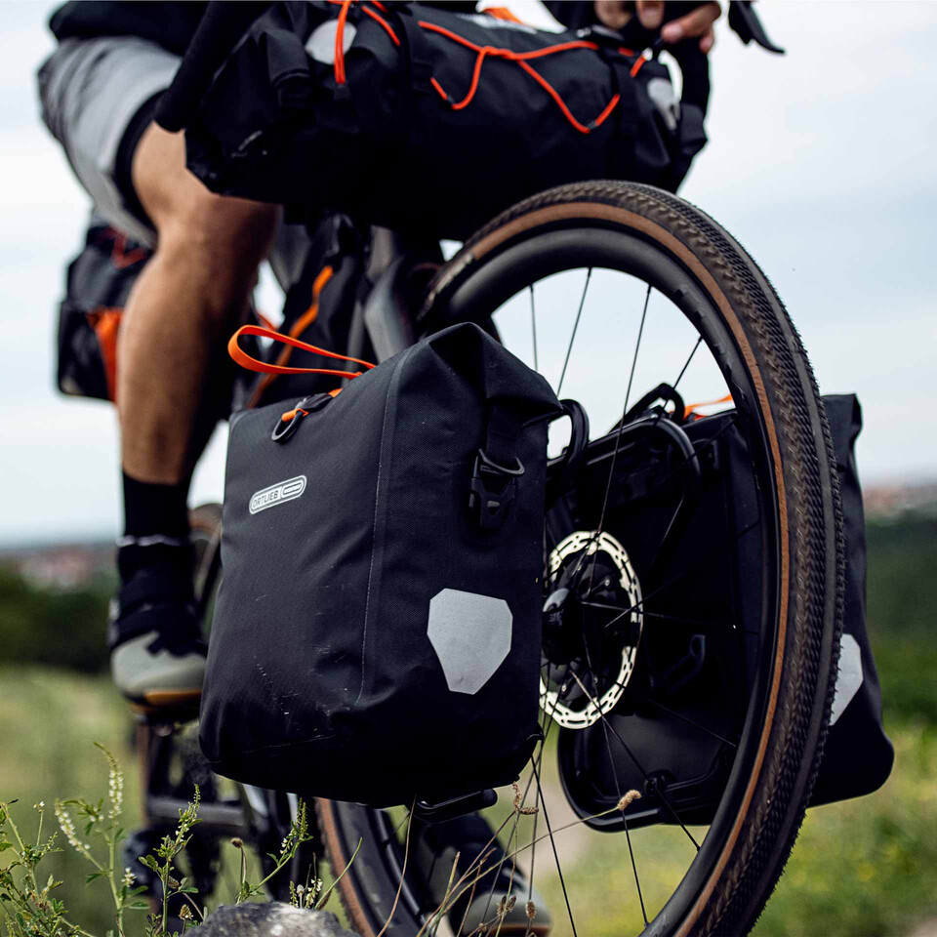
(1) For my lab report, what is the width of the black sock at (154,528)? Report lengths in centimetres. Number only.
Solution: 9.1
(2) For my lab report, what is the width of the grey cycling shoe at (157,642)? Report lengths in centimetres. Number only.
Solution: 9.7
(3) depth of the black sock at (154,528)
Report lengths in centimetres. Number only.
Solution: 179.9
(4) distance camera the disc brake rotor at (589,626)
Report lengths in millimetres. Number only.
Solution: 1364
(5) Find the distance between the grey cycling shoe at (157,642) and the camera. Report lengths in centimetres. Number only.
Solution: 174.1
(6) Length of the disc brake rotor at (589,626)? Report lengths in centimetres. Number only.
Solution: 16.3
